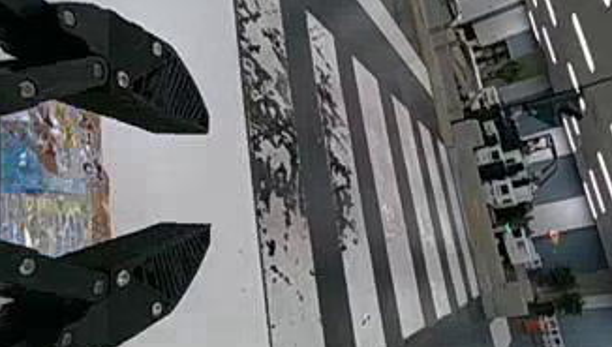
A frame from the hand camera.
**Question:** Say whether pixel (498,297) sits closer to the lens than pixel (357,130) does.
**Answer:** No.

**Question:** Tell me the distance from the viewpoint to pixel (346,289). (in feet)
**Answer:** 7.3 feet.

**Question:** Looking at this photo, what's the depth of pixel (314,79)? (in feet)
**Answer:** 8.5 feet.

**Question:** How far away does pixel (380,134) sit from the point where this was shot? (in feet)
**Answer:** 11.4 feet.

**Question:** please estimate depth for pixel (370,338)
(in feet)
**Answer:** 7.7 feet.

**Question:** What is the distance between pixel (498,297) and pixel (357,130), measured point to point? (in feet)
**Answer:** 13.7 feet.

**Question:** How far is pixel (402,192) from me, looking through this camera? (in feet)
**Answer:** 11.8 feet.

